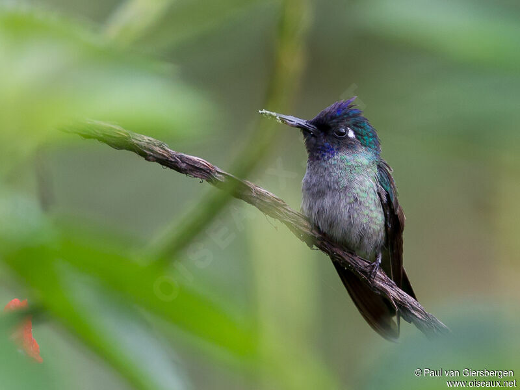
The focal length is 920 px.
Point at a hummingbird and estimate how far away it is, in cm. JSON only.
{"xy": [353, 204], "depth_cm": 24.3}
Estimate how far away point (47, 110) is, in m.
0.111
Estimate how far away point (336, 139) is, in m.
0.245
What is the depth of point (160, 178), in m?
0.319
